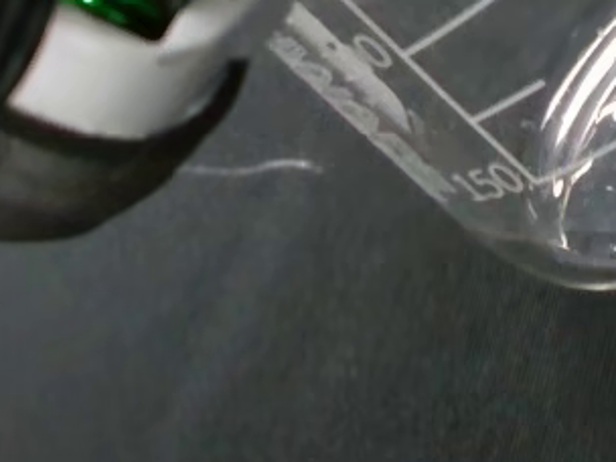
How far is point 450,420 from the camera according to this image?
15.1 cm

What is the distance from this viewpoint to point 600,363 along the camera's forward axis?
0.458 feet

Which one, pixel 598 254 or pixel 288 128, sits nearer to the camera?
pixel 598 254

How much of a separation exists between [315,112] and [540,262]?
8.8 cm

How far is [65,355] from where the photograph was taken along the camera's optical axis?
0.786ft

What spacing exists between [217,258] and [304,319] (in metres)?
0.037

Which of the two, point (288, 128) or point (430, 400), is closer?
point (430, 400)

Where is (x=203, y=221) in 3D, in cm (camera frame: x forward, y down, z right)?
(23.4, -0.2, -2.0)

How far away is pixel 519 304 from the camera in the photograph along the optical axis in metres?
0.155

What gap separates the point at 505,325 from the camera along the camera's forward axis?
0.155 m

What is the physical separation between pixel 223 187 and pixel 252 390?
60mm

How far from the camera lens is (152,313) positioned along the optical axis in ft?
0.740

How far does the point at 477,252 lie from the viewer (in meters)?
0.168

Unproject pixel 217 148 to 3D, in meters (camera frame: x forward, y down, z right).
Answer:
(0.250, -0.017, -0.018)

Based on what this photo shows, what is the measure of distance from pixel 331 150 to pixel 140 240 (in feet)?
0.173

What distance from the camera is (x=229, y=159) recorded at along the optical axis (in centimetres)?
24.2

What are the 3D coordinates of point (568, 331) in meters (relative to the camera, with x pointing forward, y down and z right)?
(0.146, 0.012, 0.031)

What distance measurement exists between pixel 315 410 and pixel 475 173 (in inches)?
1.91

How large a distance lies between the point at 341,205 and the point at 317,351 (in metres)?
0.030

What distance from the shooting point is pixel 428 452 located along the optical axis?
0.150m
